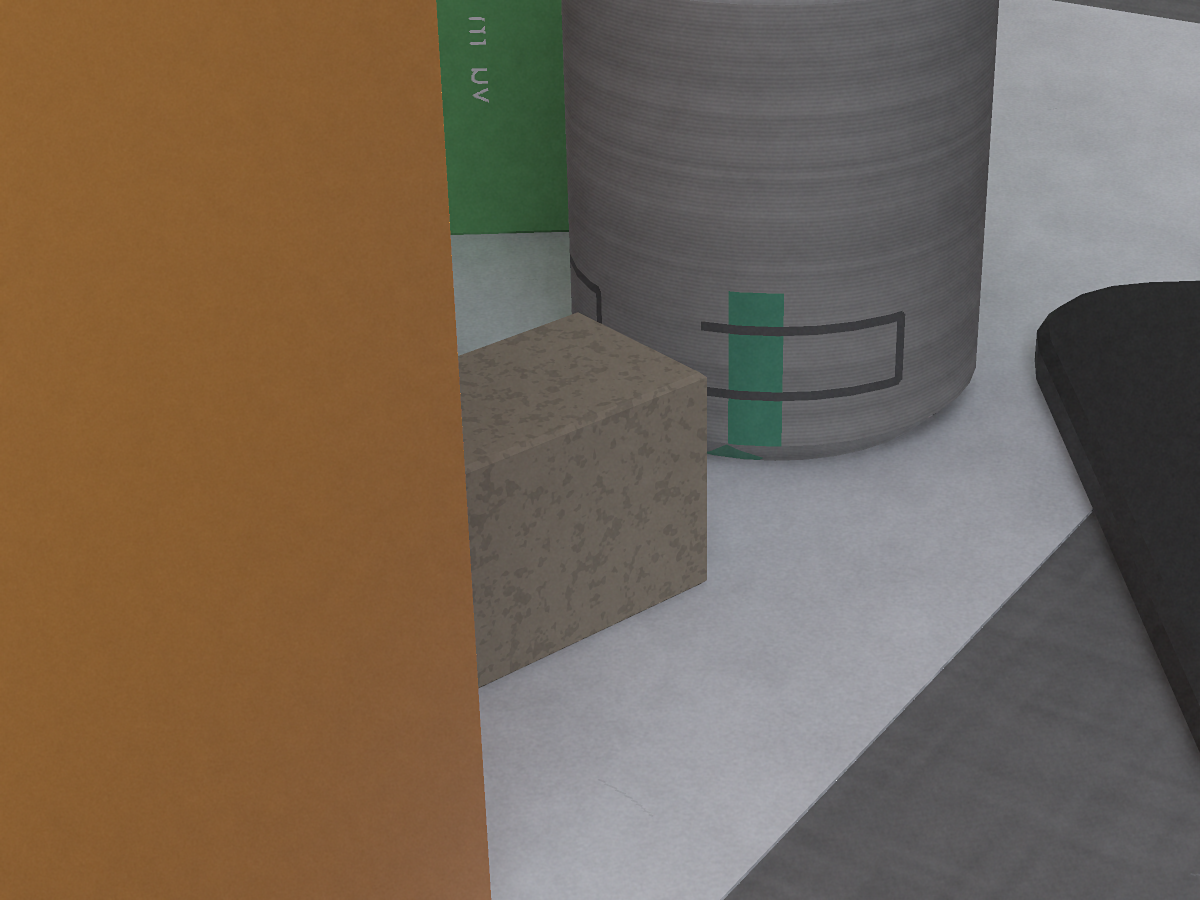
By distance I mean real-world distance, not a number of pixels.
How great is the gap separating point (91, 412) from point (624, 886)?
13.3cm

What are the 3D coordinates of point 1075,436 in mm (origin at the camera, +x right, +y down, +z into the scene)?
(80, -2, 368)

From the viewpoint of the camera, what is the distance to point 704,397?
0.33 metres

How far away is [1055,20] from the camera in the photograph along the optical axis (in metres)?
0.59

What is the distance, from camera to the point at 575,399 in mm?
318

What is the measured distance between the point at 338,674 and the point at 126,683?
3.8cm

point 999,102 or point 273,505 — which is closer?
point 273,505

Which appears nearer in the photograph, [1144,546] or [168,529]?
[168,529]

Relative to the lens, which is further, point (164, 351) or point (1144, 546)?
point (1144, 546)

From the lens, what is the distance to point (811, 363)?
0.36 meters

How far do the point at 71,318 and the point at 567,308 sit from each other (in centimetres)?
27.4

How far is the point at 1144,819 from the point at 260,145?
0.16m

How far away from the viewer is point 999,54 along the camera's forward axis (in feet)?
1.86

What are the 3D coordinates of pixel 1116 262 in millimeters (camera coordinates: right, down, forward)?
(106, -38, 448)

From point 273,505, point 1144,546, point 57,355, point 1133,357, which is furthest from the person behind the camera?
point 1133,357

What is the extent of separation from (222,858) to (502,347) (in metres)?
0.15

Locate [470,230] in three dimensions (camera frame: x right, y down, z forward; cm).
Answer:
(-2.8, -4.7, 46.8)

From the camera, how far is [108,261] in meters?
0.17

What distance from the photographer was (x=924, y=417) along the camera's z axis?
0.38m

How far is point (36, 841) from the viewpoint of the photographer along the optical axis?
17.1cm

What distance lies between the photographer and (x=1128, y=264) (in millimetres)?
447

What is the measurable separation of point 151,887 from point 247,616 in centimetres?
2.5

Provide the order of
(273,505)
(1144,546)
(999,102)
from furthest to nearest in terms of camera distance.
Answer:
1. (999,102)
2. (1144,546)
3. (273,505)
